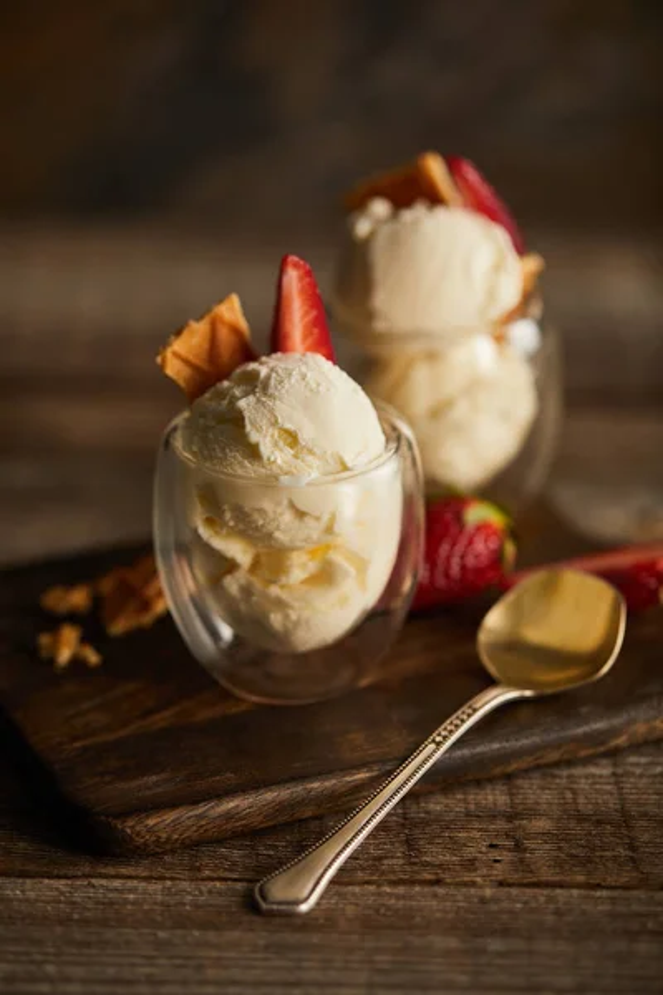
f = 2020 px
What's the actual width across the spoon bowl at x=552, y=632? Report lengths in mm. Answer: 36 mm, roughly.
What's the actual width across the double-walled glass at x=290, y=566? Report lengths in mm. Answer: 74 mm, roughly.
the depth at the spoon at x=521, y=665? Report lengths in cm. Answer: Depth: 59.5 cm.
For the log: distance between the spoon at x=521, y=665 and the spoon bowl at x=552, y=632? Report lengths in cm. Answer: It's about 1.6 cm.
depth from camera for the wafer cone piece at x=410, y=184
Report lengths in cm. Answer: 67.2 cm from the camera.
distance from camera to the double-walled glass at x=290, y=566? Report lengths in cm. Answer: Depth: 56.4 cm.
